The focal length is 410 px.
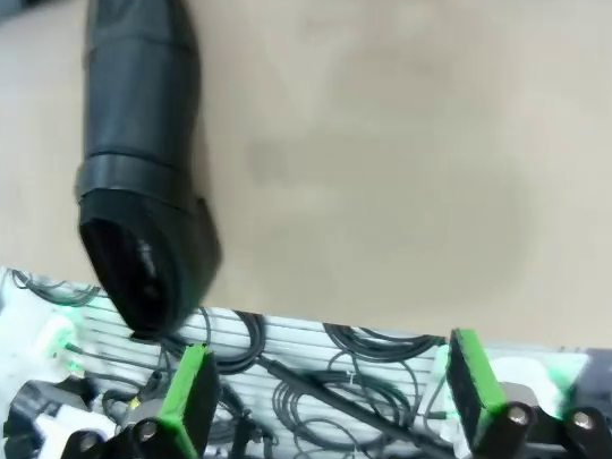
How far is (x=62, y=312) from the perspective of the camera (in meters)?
0.634

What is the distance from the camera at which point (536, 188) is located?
26.1 centimetres

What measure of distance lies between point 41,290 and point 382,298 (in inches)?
23.70

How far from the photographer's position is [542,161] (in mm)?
250

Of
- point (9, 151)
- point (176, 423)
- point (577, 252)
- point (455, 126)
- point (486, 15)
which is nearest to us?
point (176, 423)

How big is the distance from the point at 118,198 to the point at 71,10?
0.579ft

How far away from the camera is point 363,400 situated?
1.997 ft

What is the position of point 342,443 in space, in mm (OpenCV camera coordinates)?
(64, 391, 680)

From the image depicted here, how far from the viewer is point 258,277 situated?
34.4 cm

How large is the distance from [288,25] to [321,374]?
1.652 ft

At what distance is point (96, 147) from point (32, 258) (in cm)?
26.7

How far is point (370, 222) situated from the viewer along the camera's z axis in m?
0.300

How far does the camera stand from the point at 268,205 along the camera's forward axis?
309 millimetres

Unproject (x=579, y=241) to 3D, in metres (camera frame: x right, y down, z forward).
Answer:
(0.213, 0.007, 0.272)

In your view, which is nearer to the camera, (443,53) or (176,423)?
(176,423)

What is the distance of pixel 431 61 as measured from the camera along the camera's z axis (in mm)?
236

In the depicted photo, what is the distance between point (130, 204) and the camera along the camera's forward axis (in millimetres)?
220

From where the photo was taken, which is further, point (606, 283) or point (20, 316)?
point (20, 316)

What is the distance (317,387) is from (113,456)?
541 millimetres

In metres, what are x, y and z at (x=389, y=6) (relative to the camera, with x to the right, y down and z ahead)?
(0.049, -0.138, 0.224)

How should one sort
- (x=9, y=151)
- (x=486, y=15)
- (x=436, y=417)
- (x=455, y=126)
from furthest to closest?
(x=436, y=417)
(x=9, y=151)
(x=455, y=126)
(x=486, y=15)

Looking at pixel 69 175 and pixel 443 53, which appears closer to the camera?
pixel 443 53

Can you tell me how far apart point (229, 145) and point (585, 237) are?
0.281m
